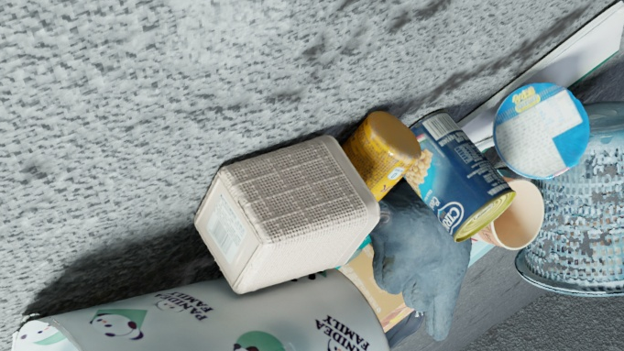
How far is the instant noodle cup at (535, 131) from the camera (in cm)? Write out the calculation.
Opposite edges: (541, 82), (541, 180)
Real size ~ 10.5 cm
Size in pixels = 180 - 82 = 98 px
Focal length ~ 840 px
Distance from the camera = focal length * real size / size in pixels = 840 * 10.5 / 98 = 90.0 cm
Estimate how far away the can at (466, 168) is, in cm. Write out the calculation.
Opposite edges: (413, 124), (492, 221)
Real size ~ 12.3 cm
Size in pixels = sqrt((492 - 413)**2 + (221 - 124)**2) = 125 px
Distance from the camera = focal length * real size / size in pixels = 840 * 12.3 / 125 = 82.7 cm
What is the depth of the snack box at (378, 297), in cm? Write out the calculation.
Opposite edges: (354, 257), (401, 320)
Real size ~ 10.4 cm
Size in pixels = sqrt((401 - 354)**2 + (320 - 257)**2) = 79 px
Distance from the camera = focal length * real size / size in pixels = 840 * 10.4 / 79 = 110.6 cm
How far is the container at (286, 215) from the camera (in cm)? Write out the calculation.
Opposite edges: (201, 239), (368, 188)
Real size ~ 14.1 cm
Size in pixels = sqrt((368 - 201)**2 + (239 - 188)**2) = 175 px
Distance from the camera = focal length * real size / size in pixels = 840 * 14.1 / 175 = 67.7 cm
